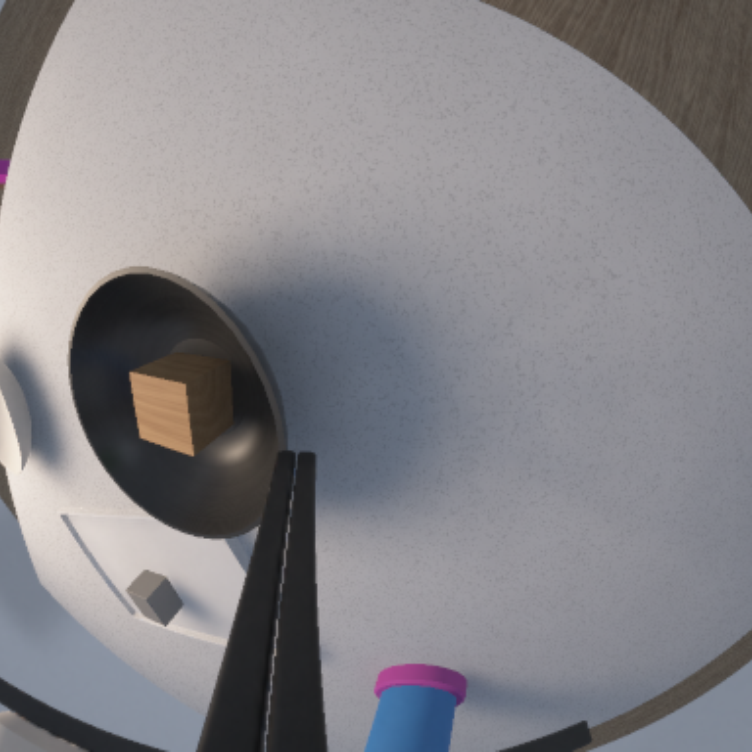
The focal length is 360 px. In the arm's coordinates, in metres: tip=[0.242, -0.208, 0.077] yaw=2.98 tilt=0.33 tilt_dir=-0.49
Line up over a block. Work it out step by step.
Block: pixel (183, 400)
Spot straight below the gripper: (341, 398)
Offset right in the image ≈ -0.067 m
Offset up in the image ≈ 0.005 m
Image right, in the arm's axes = (cos(yaw), sin(yaw)) = (cos(2.98), sin(2.98)) = (-0.987, 0.161)
Image up, in the arm's axes = (-sin(yaw), cos(yaw)) = (-0.161, -0.987)
Move = offset right × image right + offset up × image up = -0.067 × (-0.987, 0.161) + 0.005 × (-0.161, -0.987) = (0.065, -0.016) m
Target = tip + move = (0.242, -0.208) + (0.065, -0.016) = (0.307, -0.224) m
Length of the move = √(0.065² + (-0.016)²) = 0.067 m
Lined up before moving (within 0.02 m)? 0.067 ≥ 0.02, so no
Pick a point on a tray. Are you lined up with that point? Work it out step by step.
Tray: pixel (167, 557)
Spot straight below the gripper: (341, 398)
Offset right in the image ≈ -0.164 m
Offset up in the image ≈ -0.195 m
Image right, in the arm's axes = (cos(yaw), sin(yaw)) = (cos(2.98), sin(2.98)) = (-0.987, 0.161)
Image up, in the arm's axes = (-sin(yaw), cos(yaw)) = (-0.161, -0.987)
Move = offset right × image right + offset up × image up = -0.164 × (-0.987, 0.161) + (-0.195) × (-0.161, -0.987) = (0.193, 0.166) m
Target = tip + move = (0.242, -0.208) + (0.193, 0.166) = (0.435, -0.042) m
Length of the move = √(0.193² + 0.166²) = 0.255 m
Lined up (within 0.02 m)? 0.255 ≥ 0.02, so no
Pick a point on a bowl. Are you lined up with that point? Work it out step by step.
Bowl: pixel (102, 396)
Spot straight below the gripper: (341, 398)
Offset right in the image ≈ -0.151 m
Offset up in the image ≈ -0.011 m
Image right, in the arm's axes = (cos(yaw), sin(yaw)) = (cos(2.98), sin(2.98)) = (-0.987, 0.161)
Image up, in the arm's axes = (-sin(yaw), cos(yaw)) = (-0.161, -0.987)
Move = offset right × image right + offset up × image up = -0.151 × (-0.987, 0.161) + (-0.011) × (-0.161, -0.987) = (0.151, -0.013) m
Target = tip + move = (0.242, -0.208) + (0.151, -0.013) = (0.393, -0.221) m
Length of the move = √(0.151² + (-0.013)²) = 0.152 m
Lined up (within 0.02 m)? 0.152 ≥ 0.02, so no
